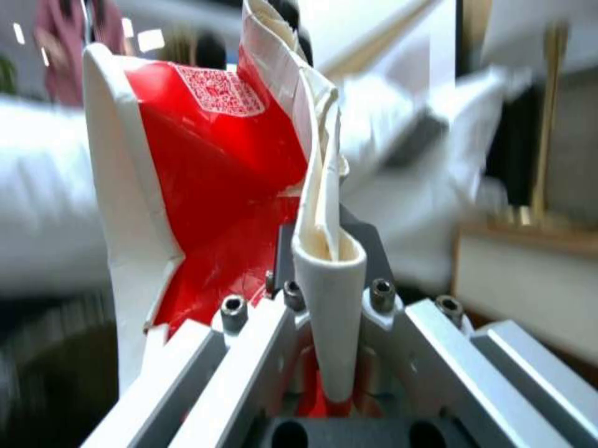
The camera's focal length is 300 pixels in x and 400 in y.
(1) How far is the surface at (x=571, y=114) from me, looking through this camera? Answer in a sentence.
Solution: The camera is separated from the surface at (x=571, y=114) by 82.9 cm.
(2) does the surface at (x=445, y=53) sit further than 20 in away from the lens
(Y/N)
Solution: Y
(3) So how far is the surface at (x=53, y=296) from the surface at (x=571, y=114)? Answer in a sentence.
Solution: Going straight from the surface at (x=53, y=296) to the surface at (x=571, y=114) covers 125.6 cm.
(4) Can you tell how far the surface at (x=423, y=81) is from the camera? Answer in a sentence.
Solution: Seen from the camera, the surface at (x=423, y=81) lies at a depth of 126.6 cm.
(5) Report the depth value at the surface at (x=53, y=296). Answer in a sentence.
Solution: The distance from the camera to the surface at (x=53, y=296) is 51.2 cm.
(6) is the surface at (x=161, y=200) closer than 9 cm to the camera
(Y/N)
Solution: N
